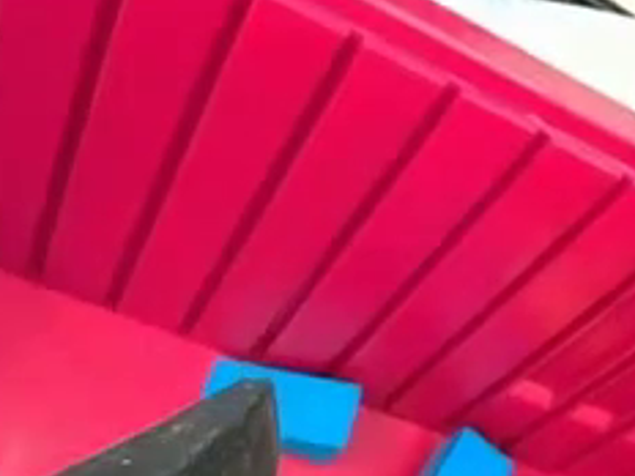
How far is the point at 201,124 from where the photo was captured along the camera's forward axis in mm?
294

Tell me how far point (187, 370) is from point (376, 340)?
0.285 feet

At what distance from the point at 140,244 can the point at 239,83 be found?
99 mm

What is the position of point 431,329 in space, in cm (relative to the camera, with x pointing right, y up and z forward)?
(4.6, -3.7, 35.3)

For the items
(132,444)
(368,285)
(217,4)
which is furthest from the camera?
(368,285)

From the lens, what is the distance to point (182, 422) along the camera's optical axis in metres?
0.096

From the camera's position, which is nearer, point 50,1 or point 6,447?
point 50,1

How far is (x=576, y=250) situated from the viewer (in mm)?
294

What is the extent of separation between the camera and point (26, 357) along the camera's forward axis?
1.241ft

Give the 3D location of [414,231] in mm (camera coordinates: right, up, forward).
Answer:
(35, 2, 311)

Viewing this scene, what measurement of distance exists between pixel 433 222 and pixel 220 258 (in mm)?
89

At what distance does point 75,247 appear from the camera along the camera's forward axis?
1.202ft

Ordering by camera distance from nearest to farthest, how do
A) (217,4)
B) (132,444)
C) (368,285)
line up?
(132,444), (217,4), (368,285)

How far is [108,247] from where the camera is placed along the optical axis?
1.186ft

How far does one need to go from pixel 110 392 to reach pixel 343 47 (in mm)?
191

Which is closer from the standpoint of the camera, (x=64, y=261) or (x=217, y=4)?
(x=217, y=4)

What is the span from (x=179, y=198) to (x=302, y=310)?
0.068 metres

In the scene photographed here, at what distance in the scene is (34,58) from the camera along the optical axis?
292 mm

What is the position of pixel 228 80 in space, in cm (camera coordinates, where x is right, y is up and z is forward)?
(-2.5, 4.7, 27.8)

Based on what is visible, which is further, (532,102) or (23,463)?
(23,463)

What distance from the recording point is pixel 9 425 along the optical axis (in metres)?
0.362

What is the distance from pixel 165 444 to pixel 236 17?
19.0cm

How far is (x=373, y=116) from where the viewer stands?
0.277m
